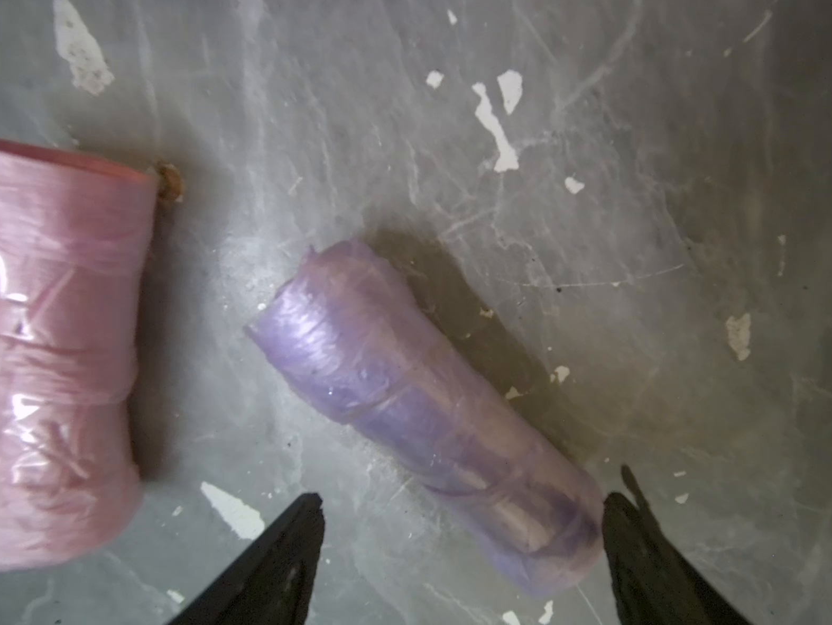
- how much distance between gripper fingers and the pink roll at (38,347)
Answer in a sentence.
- The distance separating the pink roll at (38,347) from the fingertips is 10.9 centimeters.
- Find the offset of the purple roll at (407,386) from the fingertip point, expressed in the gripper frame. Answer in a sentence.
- The end effector reaches the purple roll at (407,386) with its fingertips after moving 1.2 centimeters left, 3.1 centimeters up and 1.0 centimeters forward.
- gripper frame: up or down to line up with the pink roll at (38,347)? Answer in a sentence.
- For pointing at the pink roll at (38,347), the required vertical shift in the gripper frame is up.
